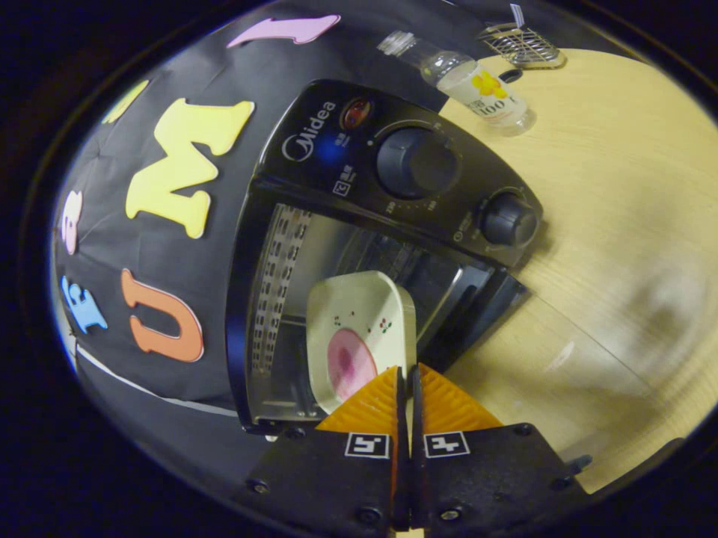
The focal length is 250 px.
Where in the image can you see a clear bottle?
(473, 81)

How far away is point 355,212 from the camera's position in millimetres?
103

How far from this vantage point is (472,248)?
134mm

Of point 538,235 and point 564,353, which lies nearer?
point 564,353

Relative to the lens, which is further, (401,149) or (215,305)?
(215,305)

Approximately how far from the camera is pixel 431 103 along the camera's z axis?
0.415 m

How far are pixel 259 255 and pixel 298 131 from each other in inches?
2.50

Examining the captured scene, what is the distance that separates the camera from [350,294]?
7.98 inches

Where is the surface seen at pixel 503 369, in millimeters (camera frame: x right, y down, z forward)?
(119, 99, 160)

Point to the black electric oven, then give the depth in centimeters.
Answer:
[372,157], 9.1 centimeters

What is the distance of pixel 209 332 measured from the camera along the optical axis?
1.916ft

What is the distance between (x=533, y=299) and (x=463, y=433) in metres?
0.149

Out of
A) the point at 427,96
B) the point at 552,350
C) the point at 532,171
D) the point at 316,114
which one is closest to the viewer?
the point at 316,114

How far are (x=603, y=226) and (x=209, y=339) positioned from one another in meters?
0.856

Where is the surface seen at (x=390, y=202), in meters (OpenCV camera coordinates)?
(0.014, -0.034, 0.104)

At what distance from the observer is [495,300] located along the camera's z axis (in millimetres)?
163

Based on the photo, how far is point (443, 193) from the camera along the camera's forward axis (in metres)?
0.098

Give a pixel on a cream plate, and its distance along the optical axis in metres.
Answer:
[361, 329], 0.190 metres

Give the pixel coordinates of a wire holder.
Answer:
(522, 41)

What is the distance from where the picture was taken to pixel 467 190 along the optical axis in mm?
110

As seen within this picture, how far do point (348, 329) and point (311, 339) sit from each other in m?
0.057
